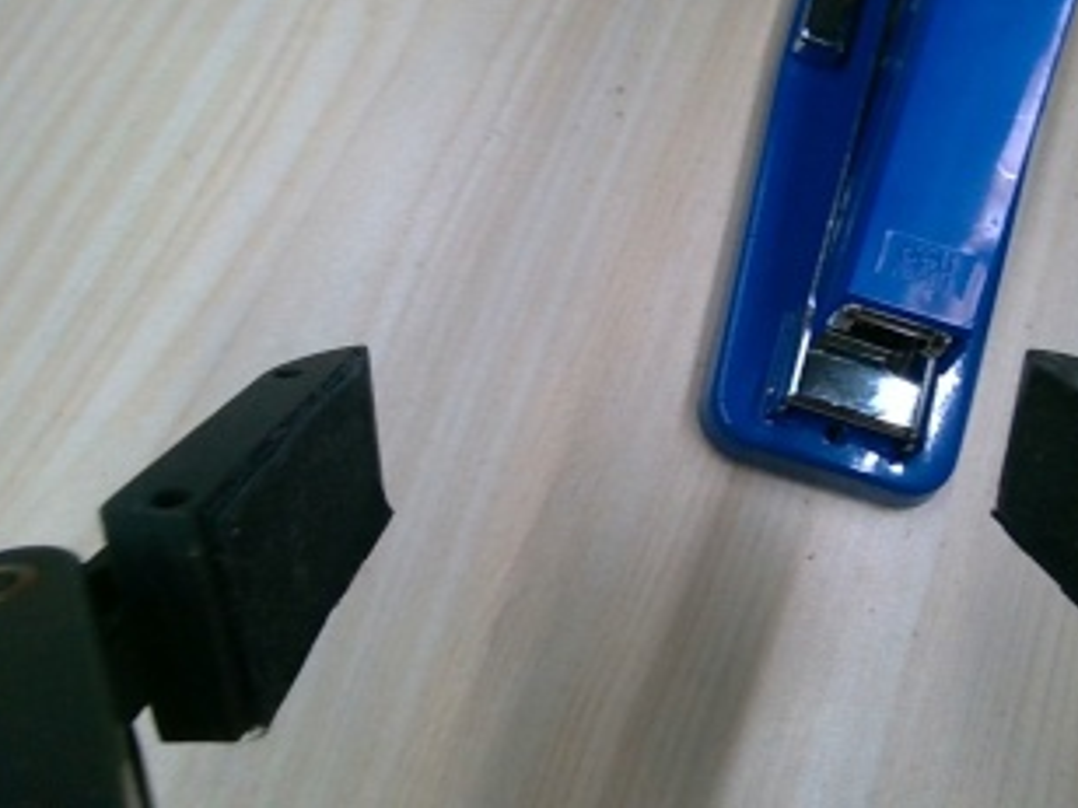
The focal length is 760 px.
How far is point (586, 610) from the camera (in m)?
0.140
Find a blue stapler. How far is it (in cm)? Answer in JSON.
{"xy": [922, 47], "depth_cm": 13.8}
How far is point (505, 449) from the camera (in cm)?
14.7
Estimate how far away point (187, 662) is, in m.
0.066
